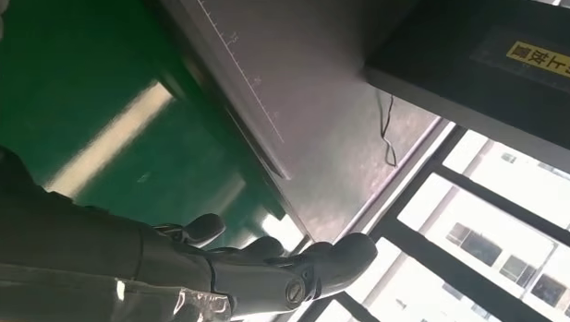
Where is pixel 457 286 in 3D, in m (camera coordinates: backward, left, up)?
(-1.762, -0.745, -0.542)

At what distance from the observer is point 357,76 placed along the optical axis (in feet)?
1.16

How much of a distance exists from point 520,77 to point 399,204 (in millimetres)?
1730

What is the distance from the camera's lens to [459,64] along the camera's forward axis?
1.048 ft

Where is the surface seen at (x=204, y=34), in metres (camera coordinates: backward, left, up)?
(-0.220, 0.045, 0.071)

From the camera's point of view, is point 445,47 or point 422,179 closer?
point 445,47

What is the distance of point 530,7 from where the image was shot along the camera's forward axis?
1.059ft

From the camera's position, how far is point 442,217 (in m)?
1.98

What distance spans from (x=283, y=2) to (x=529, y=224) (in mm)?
2110

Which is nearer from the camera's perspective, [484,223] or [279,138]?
[279,138]

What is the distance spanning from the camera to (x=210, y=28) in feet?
0.72

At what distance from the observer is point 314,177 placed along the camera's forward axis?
1.432ft

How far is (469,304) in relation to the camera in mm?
1729

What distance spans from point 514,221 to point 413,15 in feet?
6.40

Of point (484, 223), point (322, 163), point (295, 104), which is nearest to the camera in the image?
point (295, 104)

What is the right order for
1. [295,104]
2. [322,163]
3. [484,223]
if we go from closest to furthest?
[295,104] → [322,163] → [484,223]

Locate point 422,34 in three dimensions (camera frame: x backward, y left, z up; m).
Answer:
(-0.345, -0.119, 0.110)

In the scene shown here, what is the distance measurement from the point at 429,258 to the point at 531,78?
5.527ft

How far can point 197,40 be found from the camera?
0.22 m

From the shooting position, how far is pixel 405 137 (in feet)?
1.83

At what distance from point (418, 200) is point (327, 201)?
5.268 ft

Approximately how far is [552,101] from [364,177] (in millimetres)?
266

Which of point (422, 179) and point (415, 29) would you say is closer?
point (415, 29)
